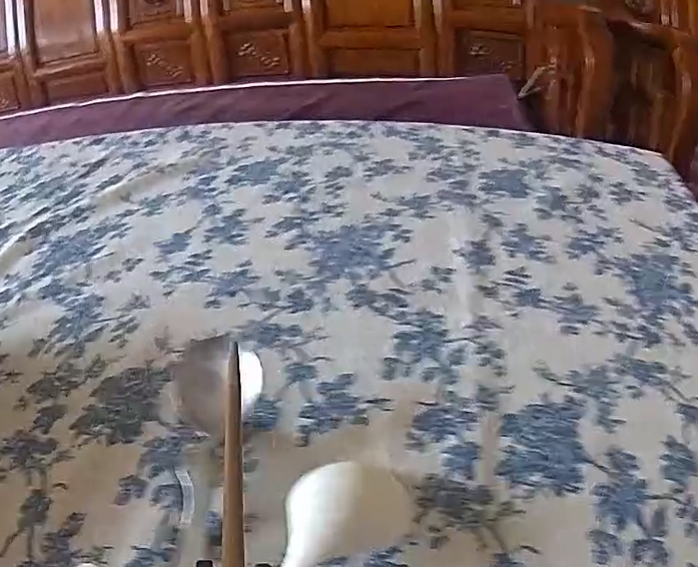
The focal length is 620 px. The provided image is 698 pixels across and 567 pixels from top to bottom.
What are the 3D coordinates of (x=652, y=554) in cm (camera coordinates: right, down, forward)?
(14.7, 11.3, 24.3)

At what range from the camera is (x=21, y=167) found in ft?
2.202

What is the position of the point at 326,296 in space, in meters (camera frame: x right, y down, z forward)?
(-0.014, 0.008, 0.403)

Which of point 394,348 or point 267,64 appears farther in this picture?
point 267,64

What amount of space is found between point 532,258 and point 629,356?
0.372 feet

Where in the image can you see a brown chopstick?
(232, 459)

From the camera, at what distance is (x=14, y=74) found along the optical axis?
1.366m

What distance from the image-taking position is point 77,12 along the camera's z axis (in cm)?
129.2

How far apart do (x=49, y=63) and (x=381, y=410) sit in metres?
1.410

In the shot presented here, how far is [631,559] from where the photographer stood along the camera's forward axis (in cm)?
24.1

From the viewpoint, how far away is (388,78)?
125.5 centimetres

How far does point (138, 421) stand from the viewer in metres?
0.316

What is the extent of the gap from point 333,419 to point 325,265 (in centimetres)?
14.7

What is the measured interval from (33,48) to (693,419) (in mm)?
1558

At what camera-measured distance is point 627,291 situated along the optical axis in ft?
1.364

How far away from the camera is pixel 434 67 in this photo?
1237mm

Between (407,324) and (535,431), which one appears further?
(407,324)

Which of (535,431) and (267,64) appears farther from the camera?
(267,64)
